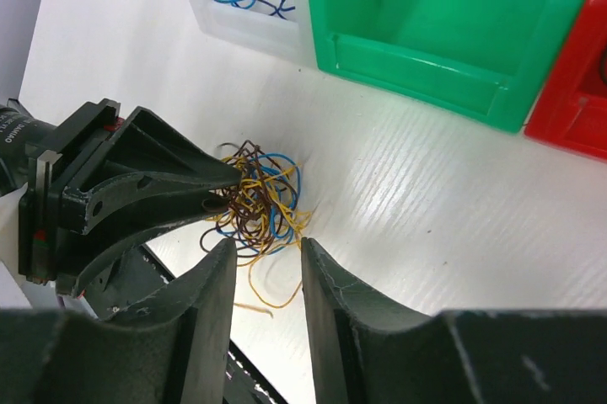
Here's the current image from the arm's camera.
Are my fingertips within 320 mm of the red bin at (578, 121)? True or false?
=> true
